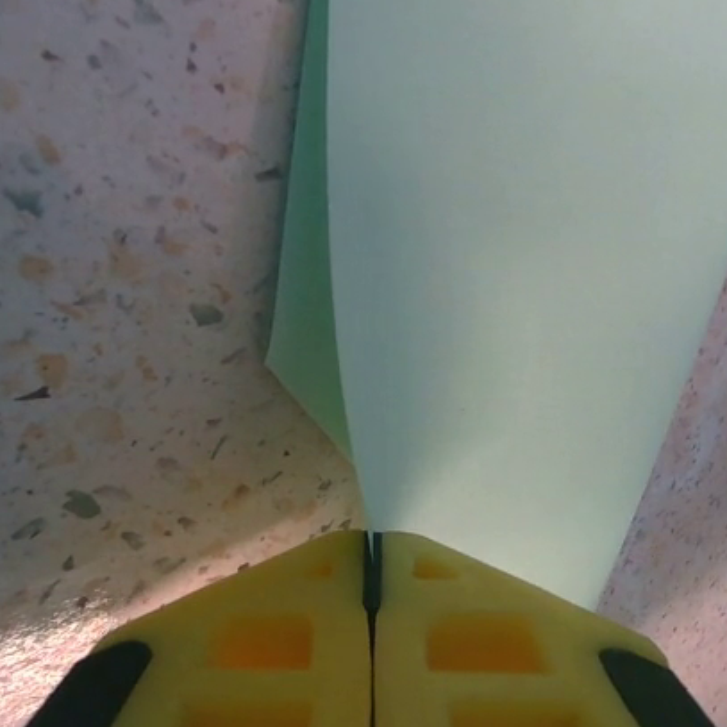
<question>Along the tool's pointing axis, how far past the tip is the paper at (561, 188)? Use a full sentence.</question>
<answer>The gripper's remaining advance to be level with the paper at (561, 188) is 1.5 in.</answer>
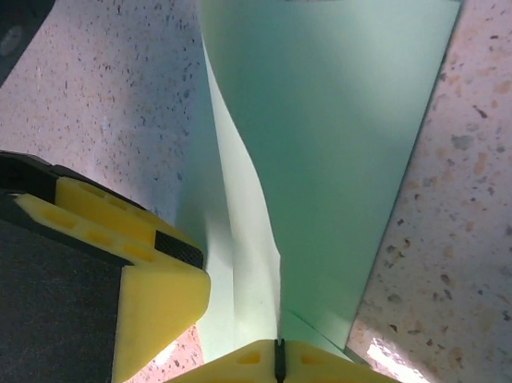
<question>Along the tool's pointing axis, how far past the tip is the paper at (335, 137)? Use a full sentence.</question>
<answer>The gripper's remaining advance to be level with the paper at (335, 137) is 1.5 in.</answer>
